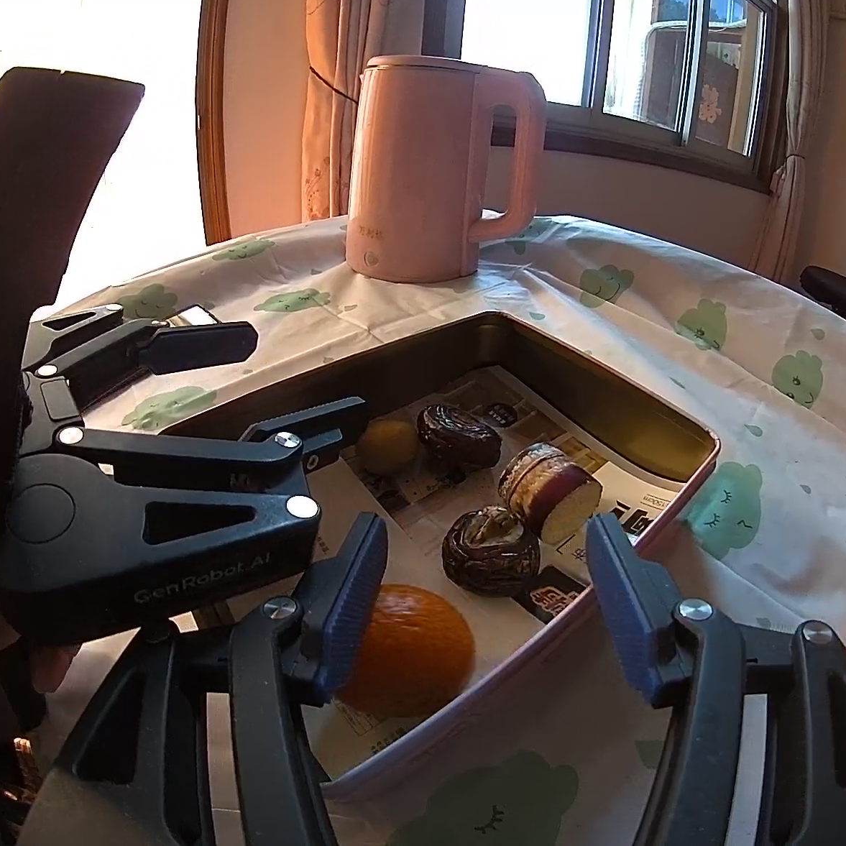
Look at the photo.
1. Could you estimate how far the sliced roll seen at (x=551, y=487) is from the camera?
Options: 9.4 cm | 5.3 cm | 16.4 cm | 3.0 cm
16.4 cm
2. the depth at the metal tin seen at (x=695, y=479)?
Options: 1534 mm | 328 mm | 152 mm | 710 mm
152 mm
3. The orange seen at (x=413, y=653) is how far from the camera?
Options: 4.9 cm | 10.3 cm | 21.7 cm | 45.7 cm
10.3 cm
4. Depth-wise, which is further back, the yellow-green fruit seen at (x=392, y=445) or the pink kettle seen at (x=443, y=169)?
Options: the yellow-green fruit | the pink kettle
the pink kettle
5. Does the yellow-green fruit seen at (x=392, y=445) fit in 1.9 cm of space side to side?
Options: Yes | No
No
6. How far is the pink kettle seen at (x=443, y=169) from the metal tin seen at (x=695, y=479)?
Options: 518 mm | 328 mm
328 mm
